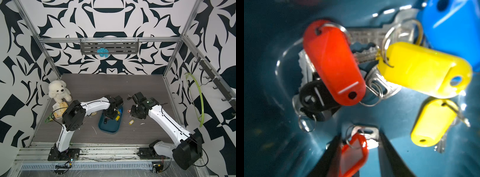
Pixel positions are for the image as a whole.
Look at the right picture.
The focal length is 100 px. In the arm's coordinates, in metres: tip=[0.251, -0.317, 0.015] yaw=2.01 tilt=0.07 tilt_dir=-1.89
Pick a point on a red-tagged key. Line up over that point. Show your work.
Red-tagged key: at (355, 154)
Spot straight below the gripper: (357, 141)
Offset right in the image ≈ -0.001 m
Offset up in the image ≈ 0.003 m
Image right, in the arm's axes = (cos(yaw), sin(yaw)) = (cos(2.01), sin(2.01)) = (-0.425, 0.905)
Image up, in the arm's axes = (-sin(yaw), cos(yaw)) = (-0.905, -0.425)
Move = offset right × image right + offset up × image up = -0.001 × (-0.425, 0.905) + 0.003 × (-0.905, -0.425) = (-0.002, -0.002) m
Target = tip + move = (0.251, -0.317) + (-0.002, -0.002) = (0.249, -0.319) m
Length of the move = √((-0.002)² + (-0.002)²) = 0.003 m
Lined up before the move (within 0.02 m)? 0.003 < 0.02, so yes
